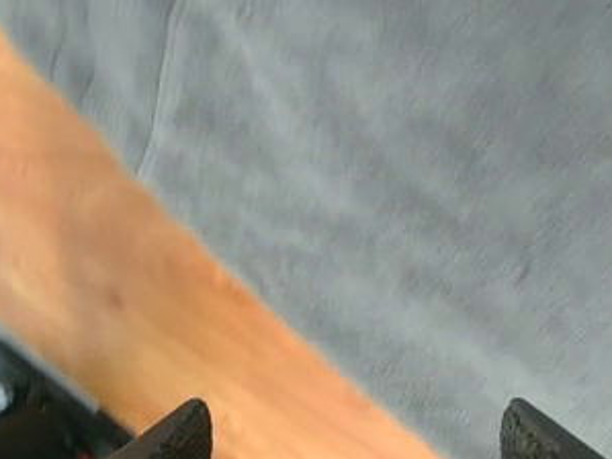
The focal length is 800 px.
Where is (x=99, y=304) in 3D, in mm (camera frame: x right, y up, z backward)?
(-127, -47, -499)

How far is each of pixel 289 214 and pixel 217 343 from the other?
14.4 cm

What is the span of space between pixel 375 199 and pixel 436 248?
26mm

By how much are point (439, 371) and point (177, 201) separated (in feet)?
0.423

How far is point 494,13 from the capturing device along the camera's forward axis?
20.7 cm

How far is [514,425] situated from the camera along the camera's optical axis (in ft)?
0.437

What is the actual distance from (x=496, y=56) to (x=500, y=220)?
4.5cm

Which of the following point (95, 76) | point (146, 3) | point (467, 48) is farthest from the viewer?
point (95, 76)

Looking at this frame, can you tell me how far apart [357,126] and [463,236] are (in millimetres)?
48

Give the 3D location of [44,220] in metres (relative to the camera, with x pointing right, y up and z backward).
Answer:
(-0.162, 0.005, -0.508)

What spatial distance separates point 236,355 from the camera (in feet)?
1.312

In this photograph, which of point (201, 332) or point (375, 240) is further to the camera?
point (201, 332)

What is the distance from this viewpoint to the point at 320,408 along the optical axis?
36.3 cm

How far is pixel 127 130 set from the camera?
335 millimetres

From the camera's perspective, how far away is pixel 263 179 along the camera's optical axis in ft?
0.951

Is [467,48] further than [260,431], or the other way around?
[260,431]

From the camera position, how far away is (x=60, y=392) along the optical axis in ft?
1.968

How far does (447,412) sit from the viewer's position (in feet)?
0.871

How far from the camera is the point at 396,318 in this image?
0.266 meters

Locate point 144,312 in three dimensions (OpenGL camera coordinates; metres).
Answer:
(-0.091, -0.048, -0.457)

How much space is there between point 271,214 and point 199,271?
0.369 feet

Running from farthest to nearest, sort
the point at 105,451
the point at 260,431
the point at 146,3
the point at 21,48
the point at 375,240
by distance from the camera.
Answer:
the point at 105,451 > the point at 260,431 > the point at 21,48 > the point at 146,3 > the point at 375,240

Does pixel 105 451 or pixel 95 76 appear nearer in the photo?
pixel 95 76
